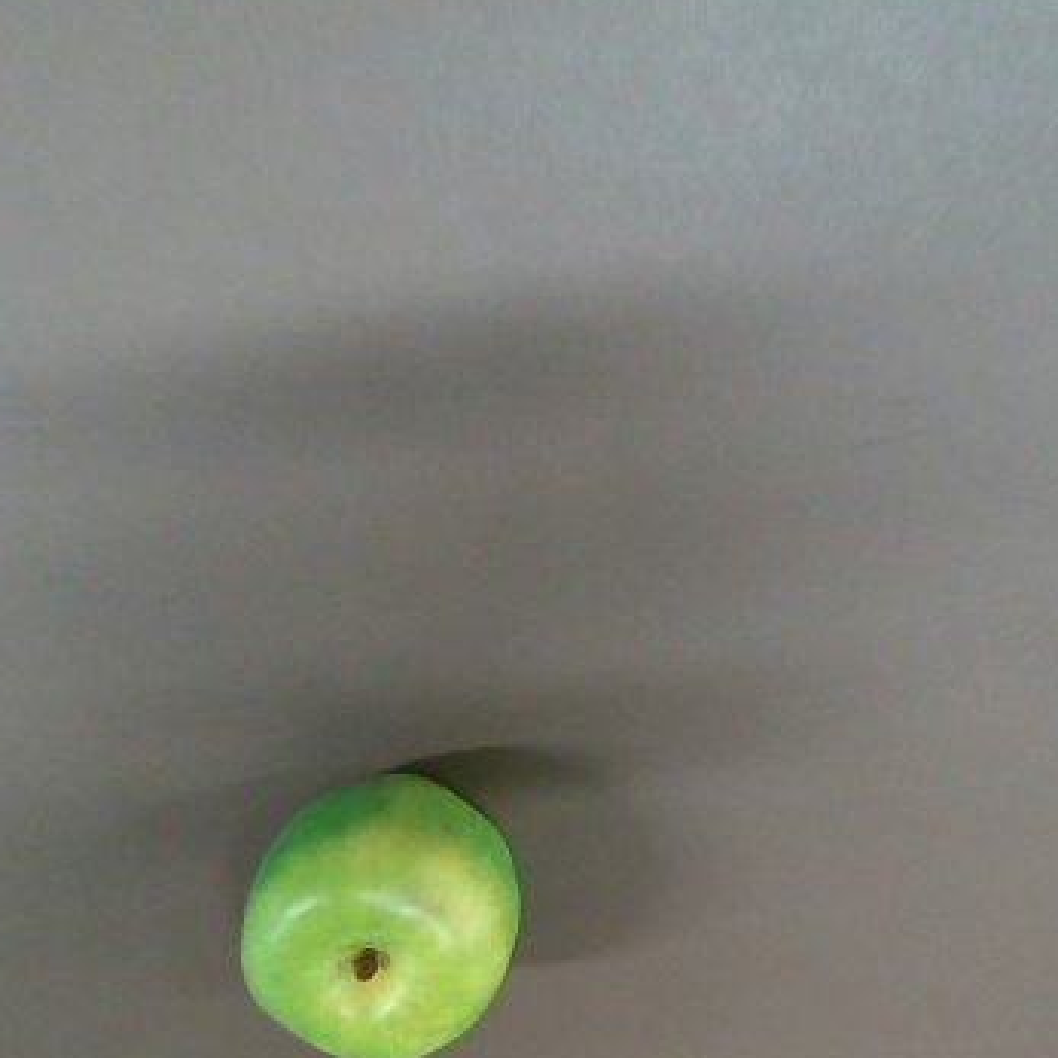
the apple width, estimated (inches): 3
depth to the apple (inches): 13
